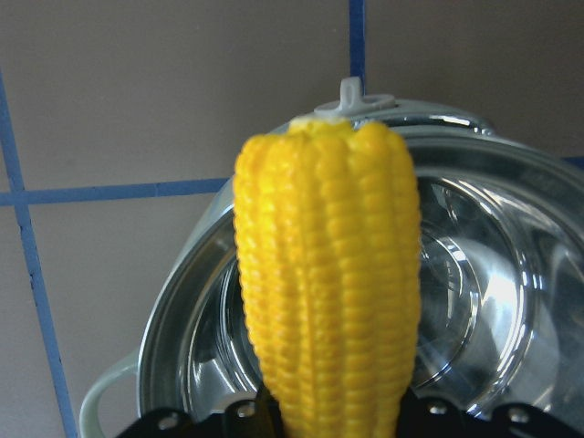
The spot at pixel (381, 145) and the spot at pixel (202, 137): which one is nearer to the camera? The spot at pixel (381, 145)
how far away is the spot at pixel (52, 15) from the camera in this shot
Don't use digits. Twenty-seven centimetres
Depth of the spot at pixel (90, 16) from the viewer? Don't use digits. Twenty-seven centimetres
